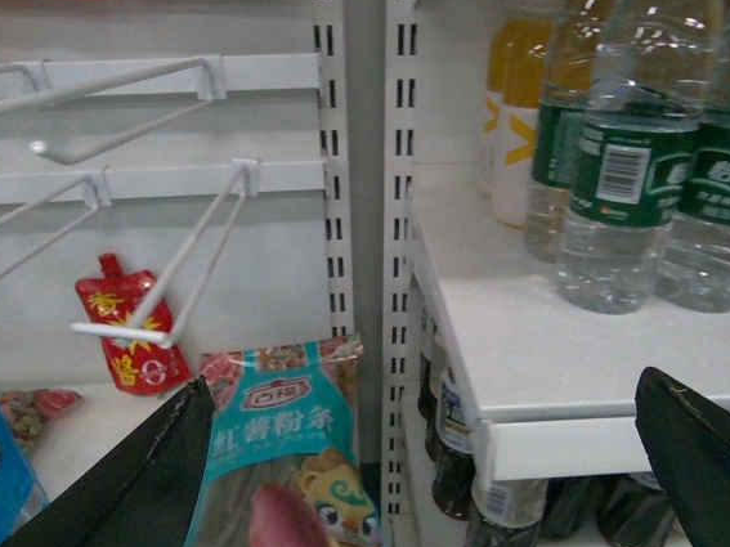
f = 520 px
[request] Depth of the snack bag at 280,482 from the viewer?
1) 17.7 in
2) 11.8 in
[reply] 1
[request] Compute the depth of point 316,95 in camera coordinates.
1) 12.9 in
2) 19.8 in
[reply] 2
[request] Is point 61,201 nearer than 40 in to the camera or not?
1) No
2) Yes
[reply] 2
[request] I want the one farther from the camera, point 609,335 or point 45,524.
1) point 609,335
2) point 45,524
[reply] 1
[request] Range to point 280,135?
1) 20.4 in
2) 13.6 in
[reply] 1
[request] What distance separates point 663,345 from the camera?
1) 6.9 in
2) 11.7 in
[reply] 2
